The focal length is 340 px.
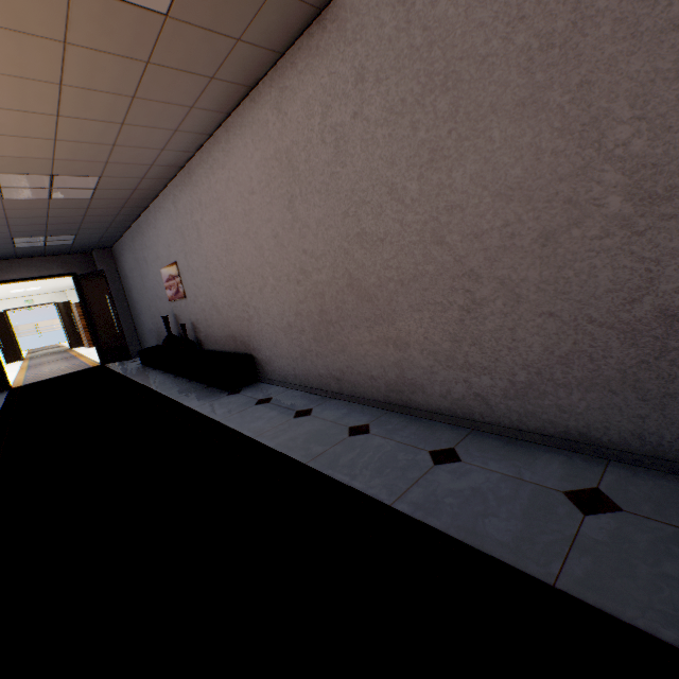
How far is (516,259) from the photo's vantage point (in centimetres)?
189

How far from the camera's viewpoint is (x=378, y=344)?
2.84 metres

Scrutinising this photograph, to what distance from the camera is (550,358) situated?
1.90m

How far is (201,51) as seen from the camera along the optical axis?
2525mm

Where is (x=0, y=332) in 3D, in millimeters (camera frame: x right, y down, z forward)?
(-15819, -322, 15844)

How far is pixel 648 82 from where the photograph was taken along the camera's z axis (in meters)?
1.36

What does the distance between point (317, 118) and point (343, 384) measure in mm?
2285

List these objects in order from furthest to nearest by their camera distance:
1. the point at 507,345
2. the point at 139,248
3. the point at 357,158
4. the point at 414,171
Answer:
the point at 139,248 > the point at 357,158 > the point at 414,171 > the point at 507,345

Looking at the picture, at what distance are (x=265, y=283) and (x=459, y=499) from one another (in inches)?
117

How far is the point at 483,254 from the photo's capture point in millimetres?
2012

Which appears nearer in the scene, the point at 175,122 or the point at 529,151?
the point at 529,151

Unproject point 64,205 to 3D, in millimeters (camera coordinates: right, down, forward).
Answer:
(-4200, -2048, 5180)

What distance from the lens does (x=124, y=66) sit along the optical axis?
2.53 metres

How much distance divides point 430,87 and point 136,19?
190cm

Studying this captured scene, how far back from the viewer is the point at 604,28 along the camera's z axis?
141 cm

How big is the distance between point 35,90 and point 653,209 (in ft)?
13.4

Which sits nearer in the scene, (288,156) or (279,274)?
(288,156)

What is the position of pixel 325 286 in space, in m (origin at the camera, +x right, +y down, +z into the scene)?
(-0.13, -0.49, 3.14)

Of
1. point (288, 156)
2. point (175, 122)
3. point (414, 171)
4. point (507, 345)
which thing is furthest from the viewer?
point (175, 122)

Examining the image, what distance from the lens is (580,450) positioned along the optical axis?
74.7 inches

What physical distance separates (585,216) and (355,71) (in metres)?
1.77

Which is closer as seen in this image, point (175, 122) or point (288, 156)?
point (288, 156)

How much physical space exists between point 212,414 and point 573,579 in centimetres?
332
